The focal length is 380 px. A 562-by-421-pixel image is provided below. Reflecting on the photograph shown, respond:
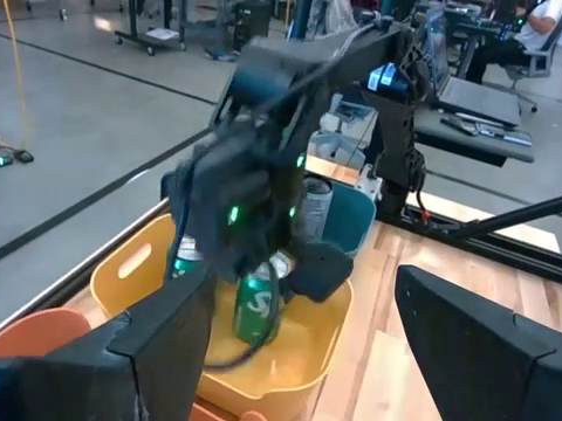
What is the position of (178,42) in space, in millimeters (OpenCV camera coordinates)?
(-1224, -2004, 4494)

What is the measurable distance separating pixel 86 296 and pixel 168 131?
97.18 inches

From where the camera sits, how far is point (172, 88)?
352.6cm

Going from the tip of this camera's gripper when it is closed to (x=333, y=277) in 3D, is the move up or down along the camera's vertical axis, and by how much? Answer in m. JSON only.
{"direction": "down", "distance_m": 0.045}

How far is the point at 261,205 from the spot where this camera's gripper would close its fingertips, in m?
0.21

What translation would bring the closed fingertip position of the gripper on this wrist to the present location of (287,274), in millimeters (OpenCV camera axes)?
(-1, 48, 297)

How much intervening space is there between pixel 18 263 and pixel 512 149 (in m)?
1.91

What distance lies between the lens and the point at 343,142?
2.69 meters

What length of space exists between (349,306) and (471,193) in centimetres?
264.4

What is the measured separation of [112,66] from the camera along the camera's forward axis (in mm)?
3744

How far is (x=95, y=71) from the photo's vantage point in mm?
3554

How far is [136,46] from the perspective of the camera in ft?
14.40

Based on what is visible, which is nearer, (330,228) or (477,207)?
(330,228)

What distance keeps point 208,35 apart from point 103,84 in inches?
75.57

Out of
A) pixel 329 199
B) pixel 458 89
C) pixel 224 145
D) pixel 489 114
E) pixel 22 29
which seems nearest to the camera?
pixel 224 145

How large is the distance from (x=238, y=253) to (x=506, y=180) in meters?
3.22

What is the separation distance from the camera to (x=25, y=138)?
243.4 centimetres

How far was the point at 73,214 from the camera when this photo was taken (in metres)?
1.91

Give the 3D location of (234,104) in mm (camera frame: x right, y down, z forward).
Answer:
(-39, -88, 314)

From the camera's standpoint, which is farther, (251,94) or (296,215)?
(296,215)

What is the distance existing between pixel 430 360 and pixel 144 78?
398.9cm

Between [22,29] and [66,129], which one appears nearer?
[66,129]

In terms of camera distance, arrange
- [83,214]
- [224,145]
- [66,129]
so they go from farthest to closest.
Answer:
[66,129] > [83,214] > [224,145]

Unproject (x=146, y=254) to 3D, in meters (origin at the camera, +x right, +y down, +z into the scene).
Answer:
(-0.176, 0.057, 0.492)

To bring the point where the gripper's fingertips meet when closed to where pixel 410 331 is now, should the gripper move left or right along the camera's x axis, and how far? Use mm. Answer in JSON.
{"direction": "right", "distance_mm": 26}

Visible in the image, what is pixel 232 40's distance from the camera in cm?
472.2

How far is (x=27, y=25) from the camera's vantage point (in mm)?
4407
